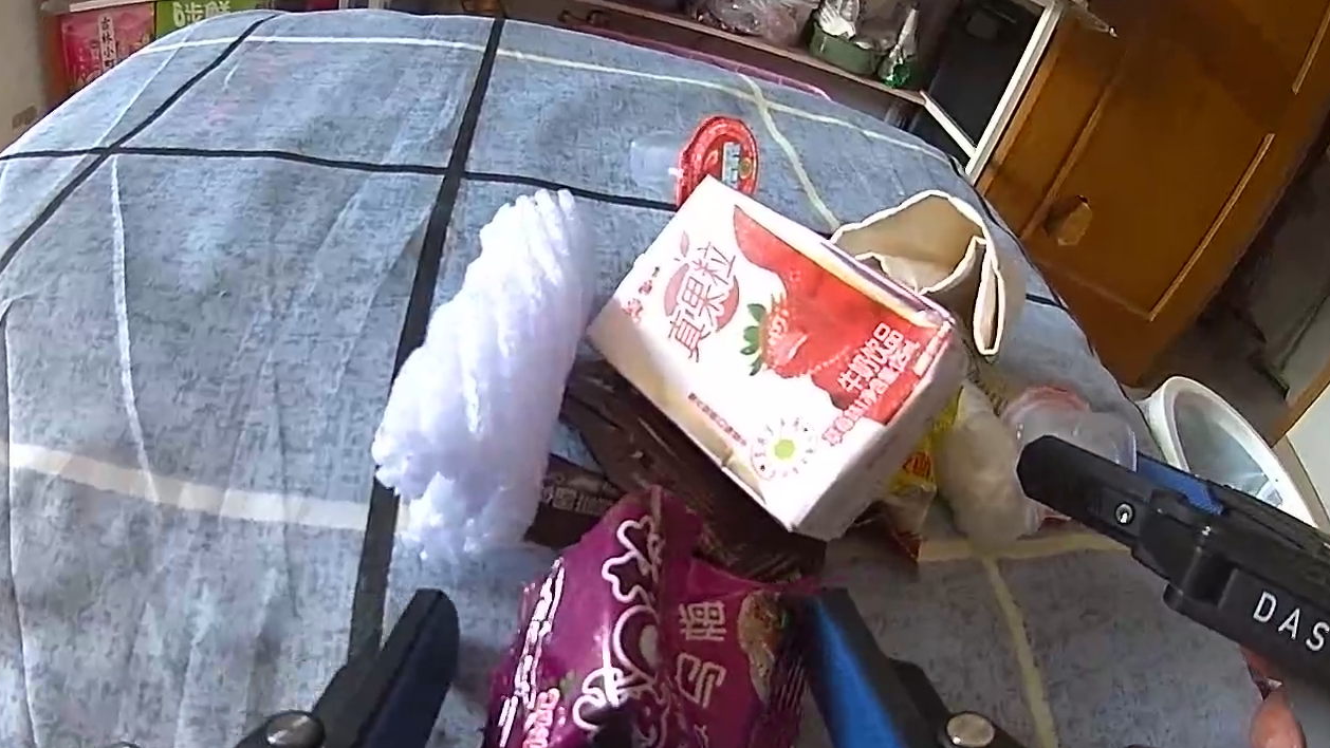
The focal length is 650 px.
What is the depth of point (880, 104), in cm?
119.0
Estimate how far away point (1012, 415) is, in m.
0.190
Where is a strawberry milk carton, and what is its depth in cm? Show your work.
Location: (774, 350)
Endpoints: (703, 454), (848, 254)
Apparent span = √((848 - 703)² + (454 - 254)²) = 247 px
Real span ≈ 5.1 cm
Depth = focal length × real span / apparent span = 650 × 5.1 / 247 = 13.4 cm
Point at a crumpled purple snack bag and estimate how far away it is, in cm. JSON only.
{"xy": [668, 698], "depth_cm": 8.7}
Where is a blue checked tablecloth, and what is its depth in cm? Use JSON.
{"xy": [108, 297], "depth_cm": 15.0}
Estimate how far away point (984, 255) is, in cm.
16.0
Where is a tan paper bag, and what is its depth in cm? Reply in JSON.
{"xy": [943, 255], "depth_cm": 17.5}
